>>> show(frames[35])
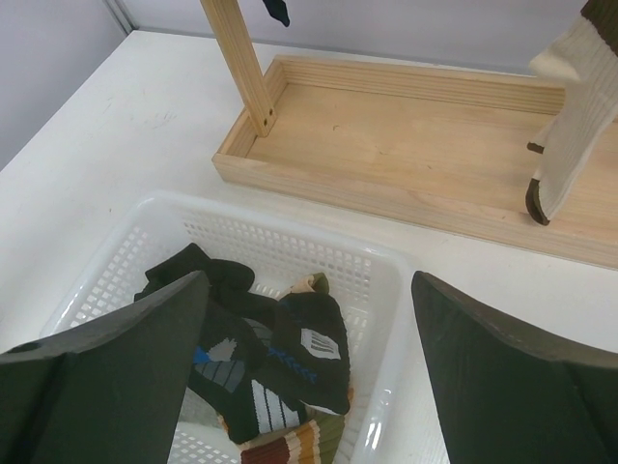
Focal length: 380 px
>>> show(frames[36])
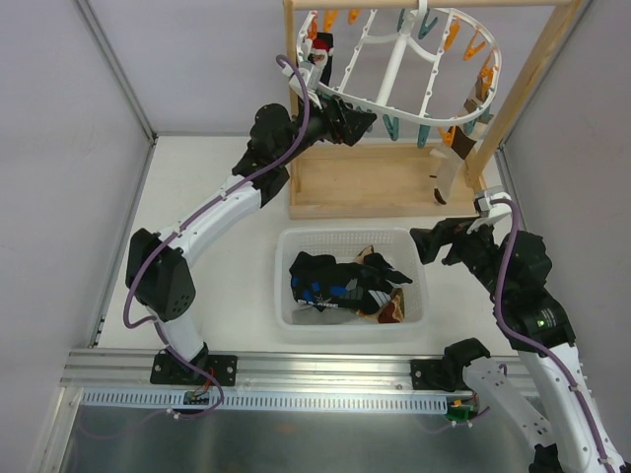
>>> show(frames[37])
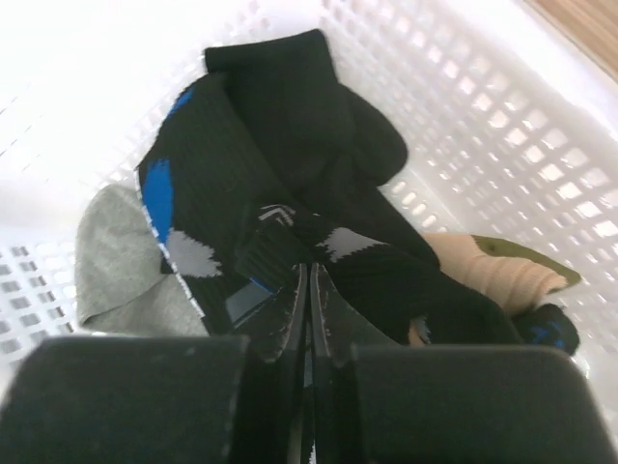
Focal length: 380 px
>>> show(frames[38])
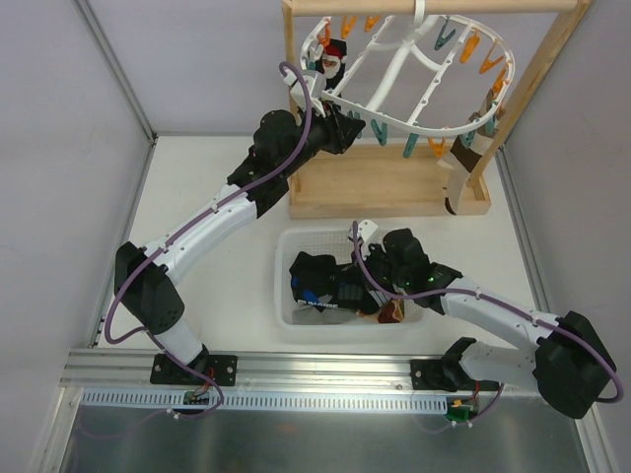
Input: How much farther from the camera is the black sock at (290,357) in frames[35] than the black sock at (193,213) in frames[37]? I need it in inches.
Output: 4.3 inches
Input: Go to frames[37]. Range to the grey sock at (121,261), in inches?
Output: approximately 8.8 inches
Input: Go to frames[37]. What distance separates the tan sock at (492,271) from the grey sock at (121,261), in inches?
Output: approximately 8.1 inches
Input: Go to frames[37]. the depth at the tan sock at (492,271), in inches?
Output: approximately 7.2 inches
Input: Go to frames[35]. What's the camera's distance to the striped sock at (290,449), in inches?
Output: approximately 13.1 inches
